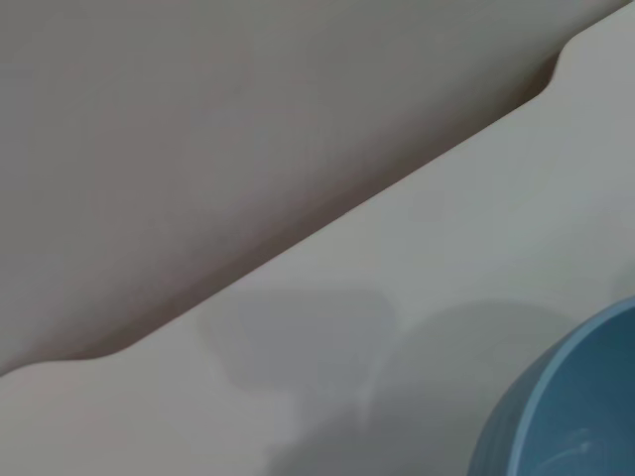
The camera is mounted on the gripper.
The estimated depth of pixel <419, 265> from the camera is 34.4 cm.
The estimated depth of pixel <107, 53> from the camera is 22.3 cm.
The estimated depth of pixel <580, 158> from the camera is 37.5 cm.
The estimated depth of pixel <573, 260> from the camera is 34.0 cm.
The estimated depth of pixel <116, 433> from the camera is 30.7 cm.
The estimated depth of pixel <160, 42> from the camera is 23.3 cm.
